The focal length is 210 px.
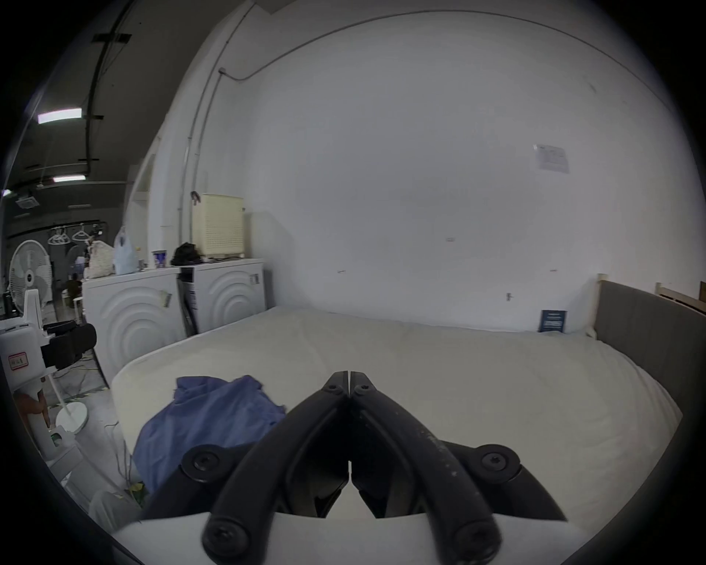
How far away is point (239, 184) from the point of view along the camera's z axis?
1620 millimetres

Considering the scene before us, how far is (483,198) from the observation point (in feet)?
2.934

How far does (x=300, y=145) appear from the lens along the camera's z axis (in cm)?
130.3

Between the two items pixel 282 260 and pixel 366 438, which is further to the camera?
pixel 282 260

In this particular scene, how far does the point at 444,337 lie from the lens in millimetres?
869

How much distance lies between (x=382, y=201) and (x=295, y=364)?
0.953 m

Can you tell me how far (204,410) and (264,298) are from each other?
1.128 meters

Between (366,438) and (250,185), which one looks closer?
(366,438)

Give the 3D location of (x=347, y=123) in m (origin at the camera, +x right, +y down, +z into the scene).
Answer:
(-0.040, -1.067, 1.128)

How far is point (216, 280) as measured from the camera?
1073mm

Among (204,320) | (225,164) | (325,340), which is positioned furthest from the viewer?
(225,164)

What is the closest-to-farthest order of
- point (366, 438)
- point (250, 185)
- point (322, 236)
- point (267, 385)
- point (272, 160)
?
point (366, 438)
point (267, 385)
point (322, 236)
point (272, 160)
point (250, 185)

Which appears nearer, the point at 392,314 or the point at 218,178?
the point at 392,314

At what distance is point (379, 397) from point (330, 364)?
25.09 inches

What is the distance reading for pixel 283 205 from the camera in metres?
1.434

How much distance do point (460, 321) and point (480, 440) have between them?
0.797 m

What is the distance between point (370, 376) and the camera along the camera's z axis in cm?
59.9

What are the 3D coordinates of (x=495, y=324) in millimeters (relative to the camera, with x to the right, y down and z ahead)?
(770, 224, 945)

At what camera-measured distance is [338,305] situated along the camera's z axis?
52.86 inches

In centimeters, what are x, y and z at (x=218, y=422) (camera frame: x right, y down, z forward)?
(-32.3, 33.5, 35.6)

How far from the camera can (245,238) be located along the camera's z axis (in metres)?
1.660

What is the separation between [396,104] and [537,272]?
127.7cm

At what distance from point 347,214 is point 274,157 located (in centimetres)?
87.0
